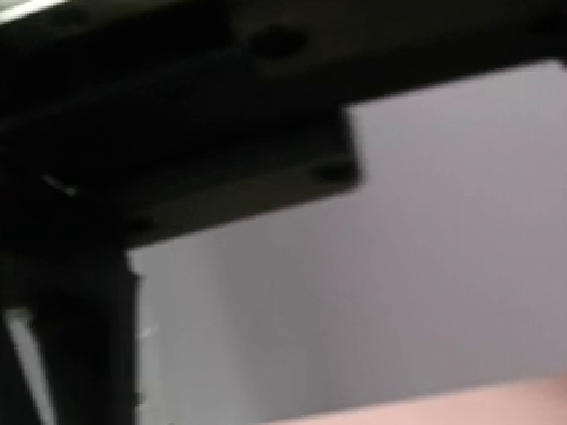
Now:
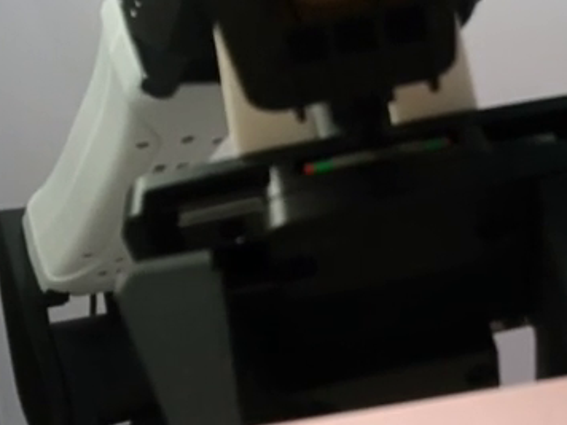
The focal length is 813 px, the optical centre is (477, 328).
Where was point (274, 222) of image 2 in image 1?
moved
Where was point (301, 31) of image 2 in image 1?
moved
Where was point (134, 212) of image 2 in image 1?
moved
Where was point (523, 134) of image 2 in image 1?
moved
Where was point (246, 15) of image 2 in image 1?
moved
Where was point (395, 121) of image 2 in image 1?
out of view
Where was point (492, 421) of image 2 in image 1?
moved
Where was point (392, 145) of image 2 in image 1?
moved
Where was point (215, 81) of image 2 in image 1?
out of view
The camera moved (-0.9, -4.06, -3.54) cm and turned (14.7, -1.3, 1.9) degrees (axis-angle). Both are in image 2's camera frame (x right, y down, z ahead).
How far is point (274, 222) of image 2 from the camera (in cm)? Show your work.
In image 1: it moved, so can't triangulate
Depth ≈ 14.1 cm
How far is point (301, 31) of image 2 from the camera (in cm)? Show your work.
In image 1: it moved, so can't triangulate
Depth ≈ 11.1 cm
